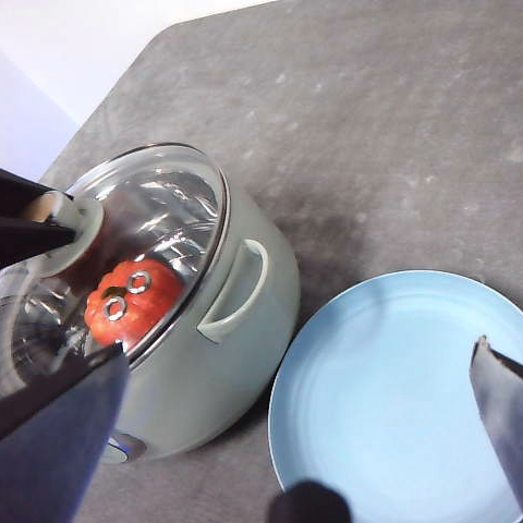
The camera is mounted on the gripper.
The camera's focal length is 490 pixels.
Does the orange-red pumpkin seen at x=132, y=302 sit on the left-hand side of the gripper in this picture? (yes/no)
Yes.
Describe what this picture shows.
A robot's gripper is over a grey table with a light blue plate and a pale pot, whose glass lid has an orange-red pumpkin-like object visible at it.
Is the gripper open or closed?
It is open
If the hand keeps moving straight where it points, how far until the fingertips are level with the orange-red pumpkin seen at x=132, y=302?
Around 236 mm.
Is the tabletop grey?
Yes, the tabletop is grey.
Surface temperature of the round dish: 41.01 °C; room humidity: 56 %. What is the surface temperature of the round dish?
41.01 °C
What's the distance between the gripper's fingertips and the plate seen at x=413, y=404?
Around 243 mm.
